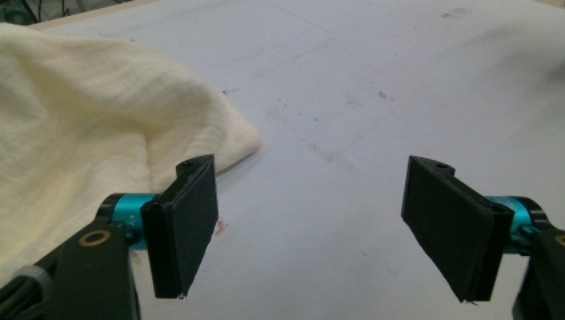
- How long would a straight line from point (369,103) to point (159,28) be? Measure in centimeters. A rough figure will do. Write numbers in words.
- Twenty-seven centimetres.
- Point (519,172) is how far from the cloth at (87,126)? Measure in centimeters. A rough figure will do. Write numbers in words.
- Thirty centimetres.
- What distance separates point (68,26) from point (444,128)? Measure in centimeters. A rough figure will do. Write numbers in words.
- Forty-four centimetres.
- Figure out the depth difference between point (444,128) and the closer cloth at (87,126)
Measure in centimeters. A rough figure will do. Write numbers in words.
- Six centimetres.
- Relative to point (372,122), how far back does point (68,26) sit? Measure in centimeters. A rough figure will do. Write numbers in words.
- Eleven centimetres.
